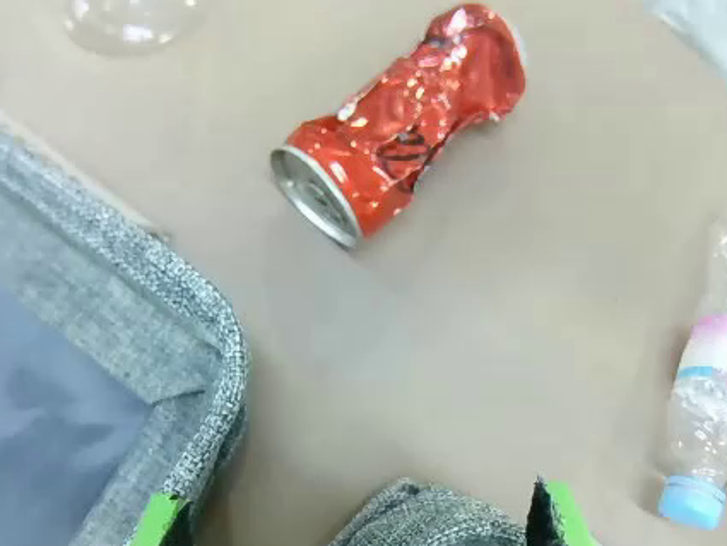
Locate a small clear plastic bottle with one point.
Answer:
[719,377]

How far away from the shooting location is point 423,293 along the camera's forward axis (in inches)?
10.83

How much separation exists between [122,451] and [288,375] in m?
0.076

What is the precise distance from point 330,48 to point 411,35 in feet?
0.144

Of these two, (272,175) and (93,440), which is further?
(272,175)

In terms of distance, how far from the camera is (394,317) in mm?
270

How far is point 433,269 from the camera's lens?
27.9 cm

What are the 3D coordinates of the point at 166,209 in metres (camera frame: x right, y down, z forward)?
(-0.086, -0.029, 0.264)

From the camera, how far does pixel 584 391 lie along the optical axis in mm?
279

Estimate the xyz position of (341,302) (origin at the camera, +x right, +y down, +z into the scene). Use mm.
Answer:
(-10, 12, 268)

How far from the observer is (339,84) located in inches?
11.55

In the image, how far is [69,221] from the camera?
0.172m

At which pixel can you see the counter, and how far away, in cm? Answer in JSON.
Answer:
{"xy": [514, 308], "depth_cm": 28.2}

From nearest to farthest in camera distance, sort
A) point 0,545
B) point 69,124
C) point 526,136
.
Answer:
point 0,545
point 69,124
point 526,136

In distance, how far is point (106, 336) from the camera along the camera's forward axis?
0.764ft

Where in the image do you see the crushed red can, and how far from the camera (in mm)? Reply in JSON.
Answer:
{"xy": [399, 144], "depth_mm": 244}

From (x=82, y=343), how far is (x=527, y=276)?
0.659ft

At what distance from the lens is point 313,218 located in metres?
0.272

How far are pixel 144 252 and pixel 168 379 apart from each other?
0.252 ft

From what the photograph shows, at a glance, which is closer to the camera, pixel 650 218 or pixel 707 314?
pixel 707 314
